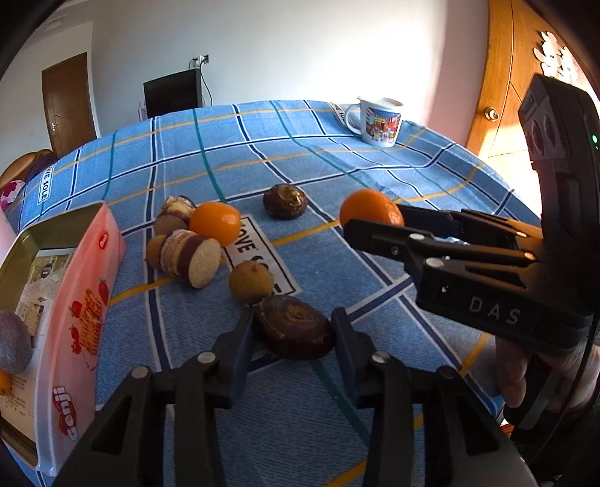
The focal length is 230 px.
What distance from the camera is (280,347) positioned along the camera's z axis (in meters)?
0.098

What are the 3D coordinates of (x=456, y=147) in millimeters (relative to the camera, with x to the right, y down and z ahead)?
(330, -221, 338)

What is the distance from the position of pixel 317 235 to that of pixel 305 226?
0.015 meters

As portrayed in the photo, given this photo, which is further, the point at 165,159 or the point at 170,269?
the point at 165,159

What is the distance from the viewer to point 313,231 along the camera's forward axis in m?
0.192

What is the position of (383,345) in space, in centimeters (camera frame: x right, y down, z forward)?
(5.3, 5.3, 12.2)

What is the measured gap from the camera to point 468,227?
4.84 inches

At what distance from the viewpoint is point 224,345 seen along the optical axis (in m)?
0.086

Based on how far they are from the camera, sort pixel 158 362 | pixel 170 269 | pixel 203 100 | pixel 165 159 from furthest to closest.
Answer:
pixel 203 100
pixel 165 159
pixel 170 269
pixel 158 362

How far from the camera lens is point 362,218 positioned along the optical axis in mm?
125

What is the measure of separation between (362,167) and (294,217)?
16.1cm

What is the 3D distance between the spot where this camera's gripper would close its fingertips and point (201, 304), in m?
0.057

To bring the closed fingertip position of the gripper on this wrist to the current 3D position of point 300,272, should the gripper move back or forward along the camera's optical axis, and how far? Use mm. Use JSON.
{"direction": "forward", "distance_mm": 29}

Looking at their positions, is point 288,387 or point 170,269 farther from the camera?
point 170,269

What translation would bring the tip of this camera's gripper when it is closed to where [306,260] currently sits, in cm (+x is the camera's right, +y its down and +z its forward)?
(1.0, -3.1, 3.7)

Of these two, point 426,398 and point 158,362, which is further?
point 158,362

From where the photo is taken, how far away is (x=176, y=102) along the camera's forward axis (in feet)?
4.104

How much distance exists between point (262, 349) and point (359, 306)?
2.62 inches

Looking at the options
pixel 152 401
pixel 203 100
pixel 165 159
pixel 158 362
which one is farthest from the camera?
pixel 203 100

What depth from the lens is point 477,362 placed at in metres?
0.109

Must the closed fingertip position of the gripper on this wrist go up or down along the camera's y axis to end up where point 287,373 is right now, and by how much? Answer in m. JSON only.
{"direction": "down", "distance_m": 0.026}

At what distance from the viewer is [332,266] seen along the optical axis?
16.5cm

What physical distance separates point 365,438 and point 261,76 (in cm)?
155.4

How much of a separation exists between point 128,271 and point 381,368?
180 mm

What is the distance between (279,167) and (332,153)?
0.104 metres

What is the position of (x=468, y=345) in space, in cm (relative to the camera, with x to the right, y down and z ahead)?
(12.4, 6.3, 11.9)

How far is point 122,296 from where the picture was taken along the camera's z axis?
0.130 m
